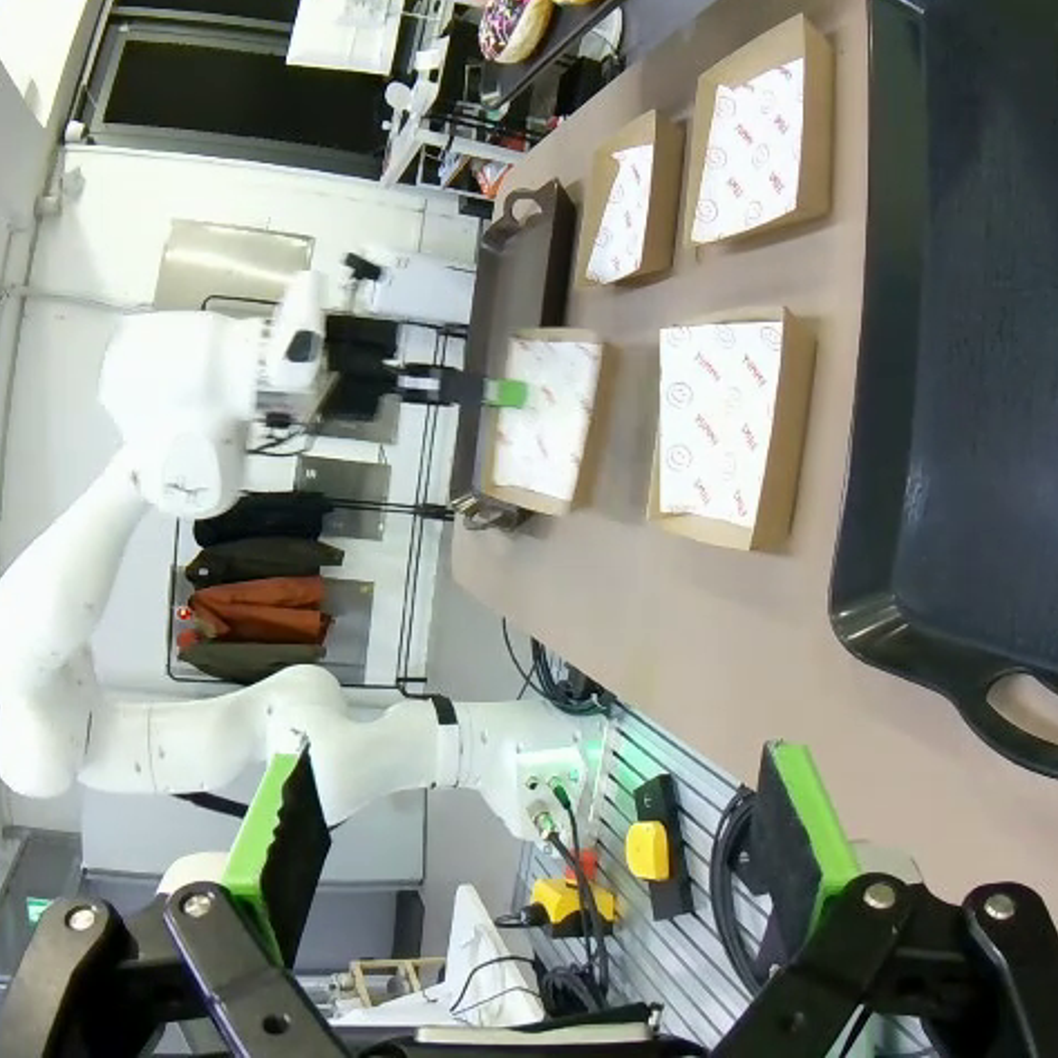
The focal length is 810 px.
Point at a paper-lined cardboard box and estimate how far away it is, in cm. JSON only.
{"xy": [772, 410], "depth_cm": 45.6}
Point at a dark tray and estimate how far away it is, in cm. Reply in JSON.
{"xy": [1036, 526], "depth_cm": 29.5}
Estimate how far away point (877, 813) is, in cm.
37.2
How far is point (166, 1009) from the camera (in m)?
0.09
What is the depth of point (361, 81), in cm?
406.9
